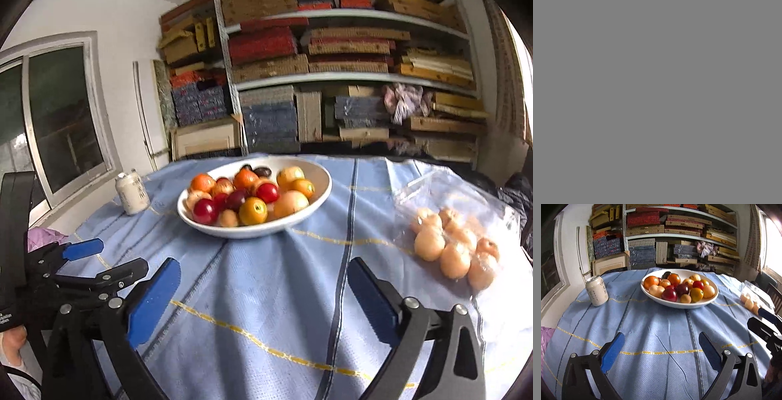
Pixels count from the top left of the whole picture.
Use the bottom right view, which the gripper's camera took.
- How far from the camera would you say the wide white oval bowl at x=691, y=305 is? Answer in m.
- 0.201 m
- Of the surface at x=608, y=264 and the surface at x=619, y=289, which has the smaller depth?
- the surface at x=619, y=289
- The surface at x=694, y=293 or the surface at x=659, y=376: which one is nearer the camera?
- the surface at x=659, y=376
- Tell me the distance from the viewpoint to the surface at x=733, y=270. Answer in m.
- 1.232 m
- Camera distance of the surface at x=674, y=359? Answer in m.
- 0.140 m
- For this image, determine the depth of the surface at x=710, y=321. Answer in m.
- 0.200 m
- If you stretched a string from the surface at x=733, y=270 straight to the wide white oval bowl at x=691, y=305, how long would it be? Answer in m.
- 1.759 m
